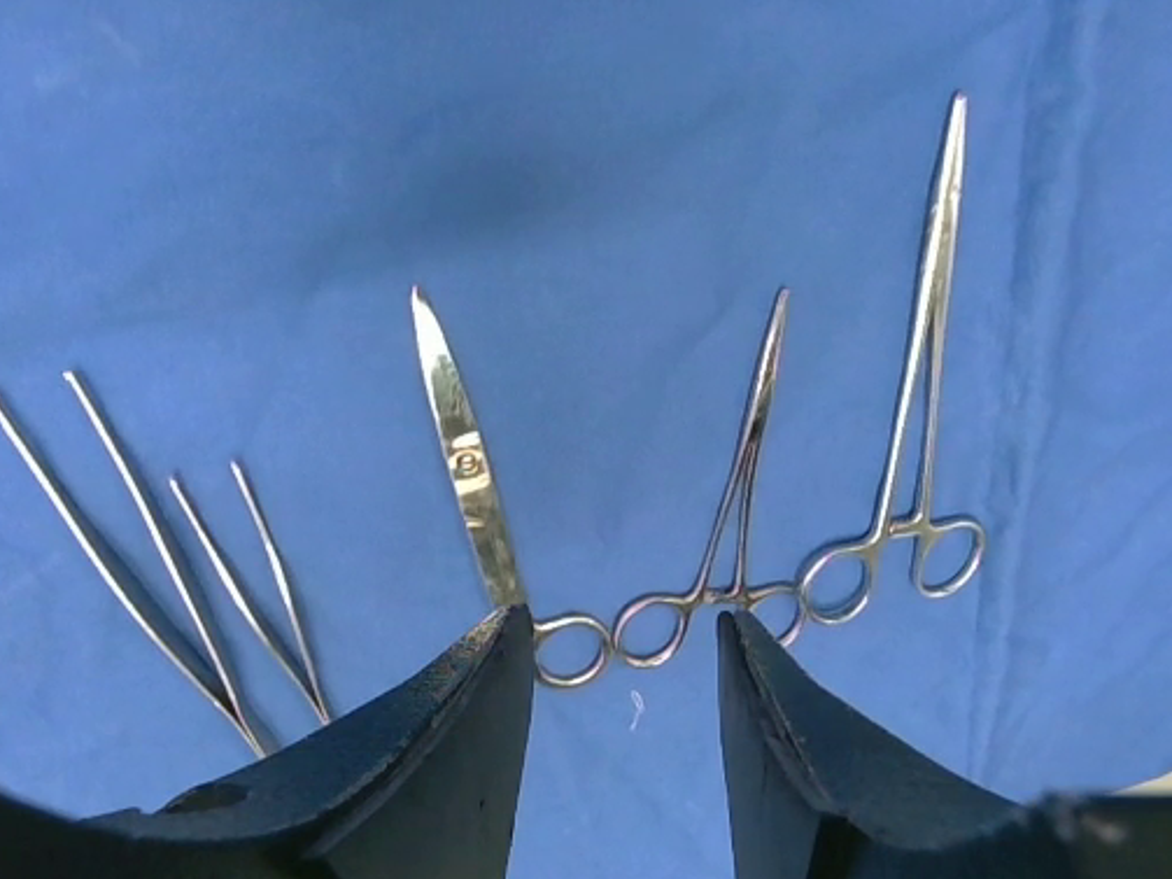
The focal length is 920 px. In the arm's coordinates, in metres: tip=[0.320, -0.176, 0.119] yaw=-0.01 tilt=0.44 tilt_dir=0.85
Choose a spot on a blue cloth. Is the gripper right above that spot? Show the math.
Blue cloth: at (201, 162)
Where the gripper would land: (527, 383)
Gap right in the image ≈ -0.064 m
Gap up in the image ≈ 0.057 m
Image right, in the arm's axes = (cos(yaw), sin(yaw)) = (cos(-0.01), sin(-0.01)) = (1.000, -0.010)
Image up, in the arm's axes = (-sin(yaw), cos(yaw)) = (0.010, 1.000)
Move = gap right × image right + gap up × image up = -0.064 × (1.000, -0.010) + 0.057 × (0.010, 1.000) = (-0.063, 0.058) m
Goal = tip + move = (0.320, -0.176) + (-0.063, 0.058) = (0.257, -0.118) m
Distance to move = √((-0.063)² + 0.058²) = 0.086 m
Lined up (within 0.02 m)? 0.086 ≥ 0.02, so no
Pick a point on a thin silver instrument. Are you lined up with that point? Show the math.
Thin silver instrument: at (930, 532)
Where the gripper would land: (527, 383)
Gap right in the image ≈ 0.128 m
Gap up in the image ≈ -0.068 m
Image right, in the arm's axes = (cos(yaw), sin(yaw)) = (cos(-0.01), sin(-0.01)) = (1.000, -0.010)
Image up, in the arm's axes = (-sin(yaw), cos(yaw)) = (0.010, 1.000)
Move = gap right × image right + gap up × image up = 0.128 × (1.000, -0.010) + (-0.068) × (0.010, 1.000) = (0.127, -0.069) m
Goal = tip + move = (0.320, -0.176) + (0.127, -0.069) = (0.447, -0.245) m
Distance to move = √(0.127² + (-0.069)²) = 0.145 m
Lined up (within 0.02 m)? 0.145 ≥ 0.02, so no
